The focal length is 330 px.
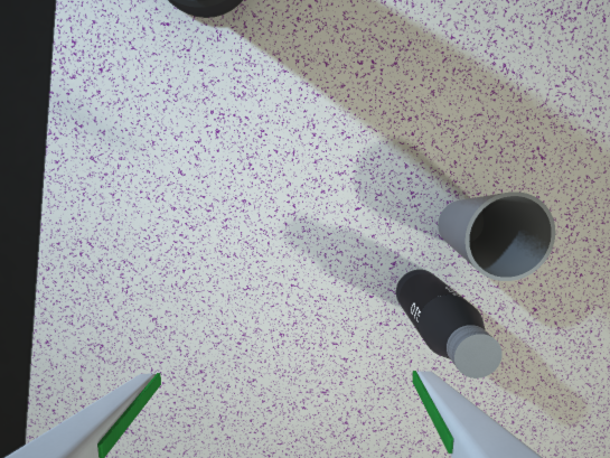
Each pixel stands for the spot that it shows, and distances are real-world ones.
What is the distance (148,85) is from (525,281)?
1.317 ft

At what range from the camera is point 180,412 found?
0.351 meters

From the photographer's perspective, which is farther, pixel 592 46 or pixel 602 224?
pixel 602 224

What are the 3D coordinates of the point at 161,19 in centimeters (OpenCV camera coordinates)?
(-12.2, -17.9, 29.9)

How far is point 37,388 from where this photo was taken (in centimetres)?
35.3

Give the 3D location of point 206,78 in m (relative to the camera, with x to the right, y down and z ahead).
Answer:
(-0.086, -0.132, 0.304)

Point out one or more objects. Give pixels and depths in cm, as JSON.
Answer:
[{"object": "bottle", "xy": [448, 324], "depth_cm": 21.8}, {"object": "cup", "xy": [499, 233], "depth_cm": 28.3}]

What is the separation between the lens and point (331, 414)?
344 mm

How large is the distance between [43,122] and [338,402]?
1.131 m

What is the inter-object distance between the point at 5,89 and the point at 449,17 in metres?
1.212

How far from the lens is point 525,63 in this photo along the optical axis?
0.290 m

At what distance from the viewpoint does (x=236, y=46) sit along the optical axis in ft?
0.981

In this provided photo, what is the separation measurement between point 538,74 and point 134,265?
1.365 ft

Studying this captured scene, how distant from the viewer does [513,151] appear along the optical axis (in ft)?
0.985

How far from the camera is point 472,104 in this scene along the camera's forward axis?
296mm

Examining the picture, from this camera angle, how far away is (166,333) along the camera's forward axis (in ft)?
1.111
